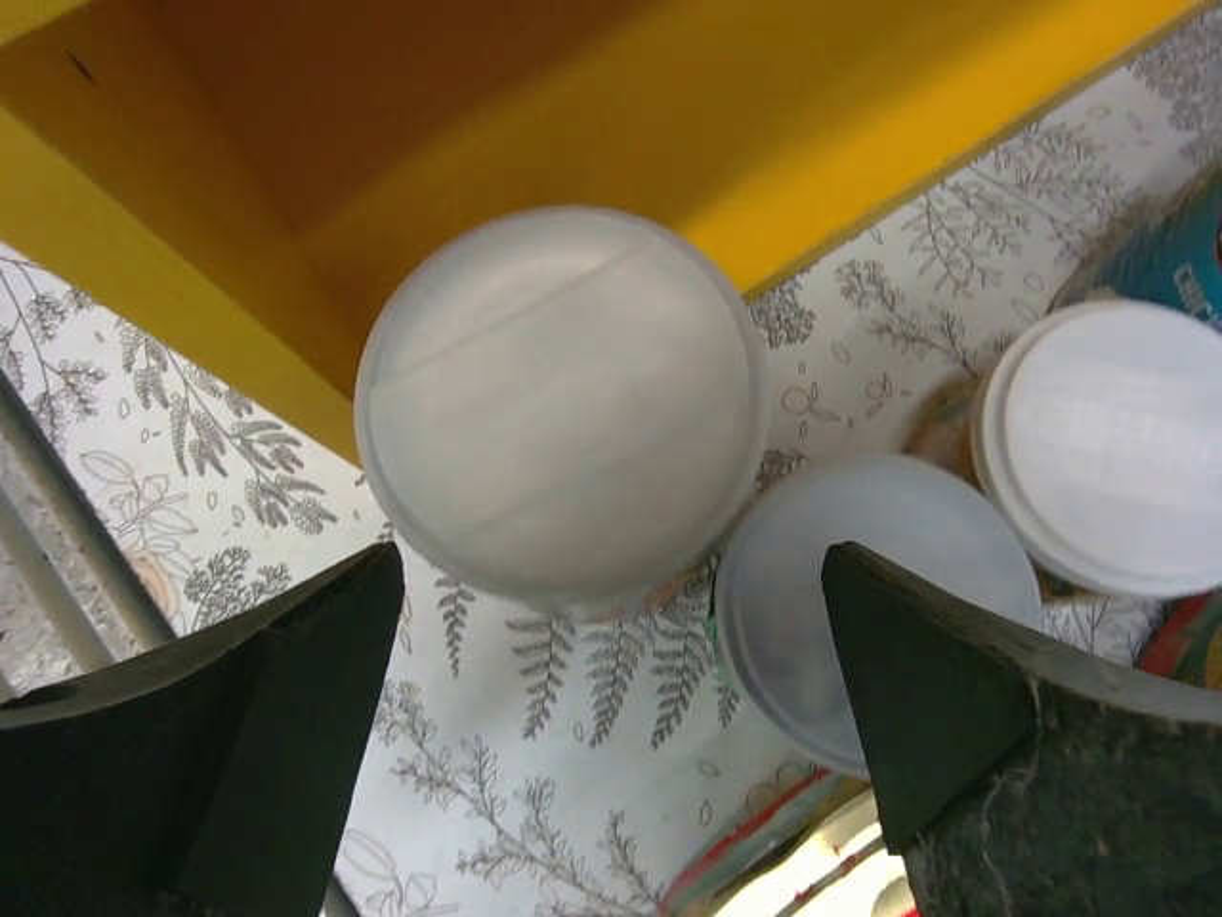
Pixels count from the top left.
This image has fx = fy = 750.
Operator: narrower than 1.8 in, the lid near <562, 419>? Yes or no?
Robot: No
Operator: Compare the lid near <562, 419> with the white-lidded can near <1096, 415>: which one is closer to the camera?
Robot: The lid
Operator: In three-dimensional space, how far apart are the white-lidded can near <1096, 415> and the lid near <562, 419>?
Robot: 12 cm
